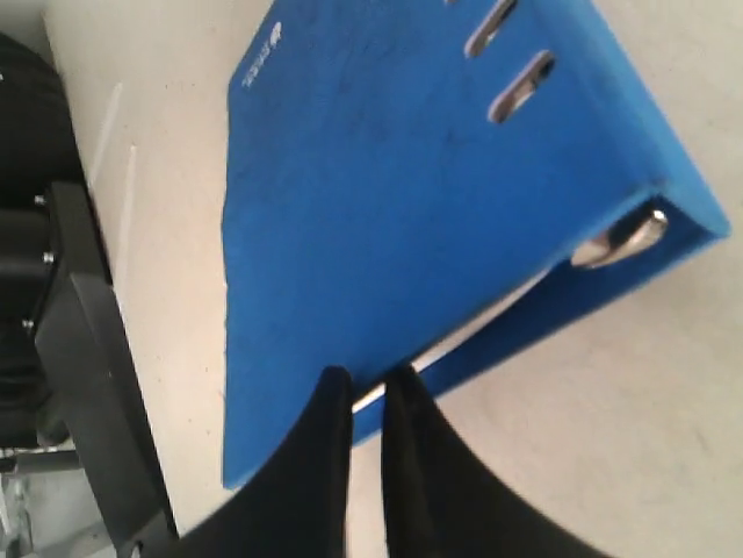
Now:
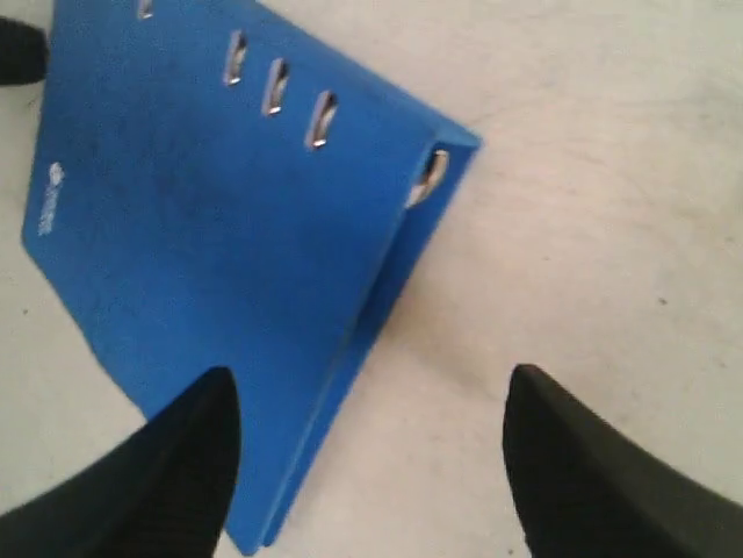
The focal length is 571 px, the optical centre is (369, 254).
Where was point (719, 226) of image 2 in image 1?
out of view
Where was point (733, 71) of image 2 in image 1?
out of view
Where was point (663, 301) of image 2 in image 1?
out of view
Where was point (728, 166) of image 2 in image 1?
out of view
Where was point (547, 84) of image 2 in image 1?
out of view
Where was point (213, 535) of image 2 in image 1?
on the gripper
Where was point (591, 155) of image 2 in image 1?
out of view
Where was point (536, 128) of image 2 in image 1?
out of view
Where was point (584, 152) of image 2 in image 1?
out of view
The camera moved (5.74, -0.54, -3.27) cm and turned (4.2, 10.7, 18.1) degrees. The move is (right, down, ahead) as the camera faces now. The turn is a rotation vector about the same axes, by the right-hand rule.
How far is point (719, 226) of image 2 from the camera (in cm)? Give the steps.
Same point in image 1: out of view, so can't triangulate
Depth ≈ 10.6 cm
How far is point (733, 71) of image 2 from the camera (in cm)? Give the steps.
Same point in image 1: out of view, so can't triangulate
Depth ≈ 10.4 cm
